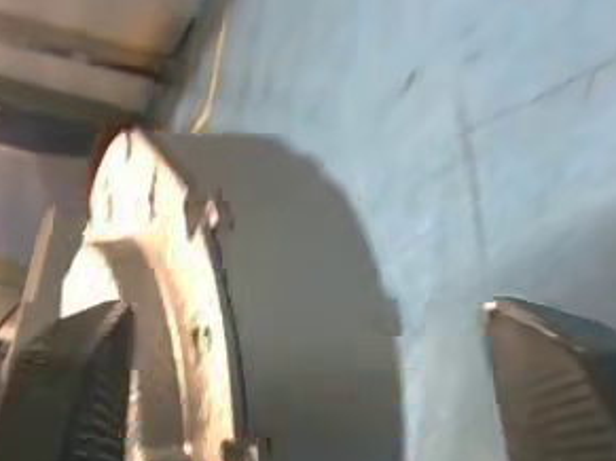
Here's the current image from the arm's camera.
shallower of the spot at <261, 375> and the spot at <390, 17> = The spot at <261, 375>.
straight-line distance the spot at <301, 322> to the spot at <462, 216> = 15.6 cm.
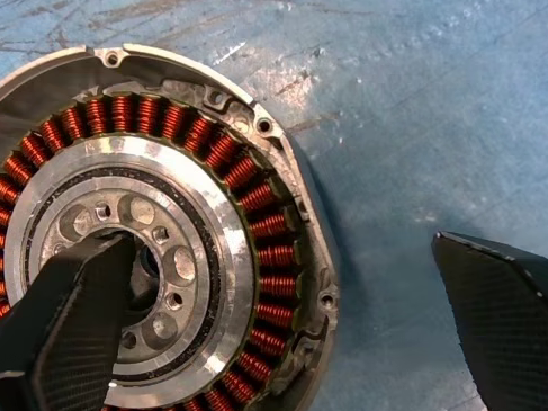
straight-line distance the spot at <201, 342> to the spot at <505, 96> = 8.9 cm.
